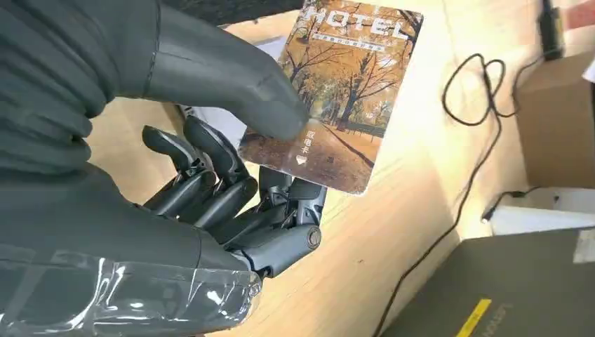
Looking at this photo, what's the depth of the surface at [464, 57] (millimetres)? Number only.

489

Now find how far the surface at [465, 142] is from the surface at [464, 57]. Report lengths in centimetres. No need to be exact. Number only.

14

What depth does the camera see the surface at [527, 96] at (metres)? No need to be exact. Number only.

0.59

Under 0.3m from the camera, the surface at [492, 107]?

no

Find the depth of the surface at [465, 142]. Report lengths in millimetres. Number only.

508

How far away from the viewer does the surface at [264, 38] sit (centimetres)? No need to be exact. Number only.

28

